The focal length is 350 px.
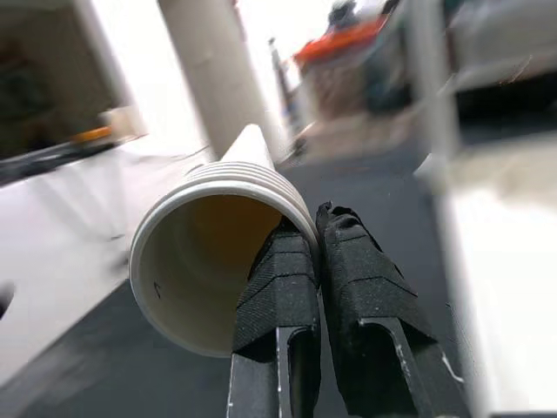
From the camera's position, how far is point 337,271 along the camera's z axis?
0.069 meters

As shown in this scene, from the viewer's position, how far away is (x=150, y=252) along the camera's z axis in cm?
9.7

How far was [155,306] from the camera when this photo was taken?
3.85 inches

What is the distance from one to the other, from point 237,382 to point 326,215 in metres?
0.054

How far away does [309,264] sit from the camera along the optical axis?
0.073 metres

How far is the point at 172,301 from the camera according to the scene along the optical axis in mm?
105

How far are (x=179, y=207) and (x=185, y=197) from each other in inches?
1.23

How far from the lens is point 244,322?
2.46 inches

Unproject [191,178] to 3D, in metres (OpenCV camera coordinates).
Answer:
(-0.022, -0.007, 0.088)

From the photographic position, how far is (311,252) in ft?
0.288

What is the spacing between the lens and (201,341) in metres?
0.103

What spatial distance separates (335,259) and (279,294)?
16mm

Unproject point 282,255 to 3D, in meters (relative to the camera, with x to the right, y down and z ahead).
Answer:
(0.001, 0.010, 0.073)

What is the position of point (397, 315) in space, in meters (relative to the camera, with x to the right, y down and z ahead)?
(0.020, 0.019, 0.060)

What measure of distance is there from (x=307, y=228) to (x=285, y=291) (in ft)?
0.082

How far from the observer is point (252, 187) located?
0.283ft

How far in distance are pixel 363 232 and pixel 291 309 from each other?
1.16 inches
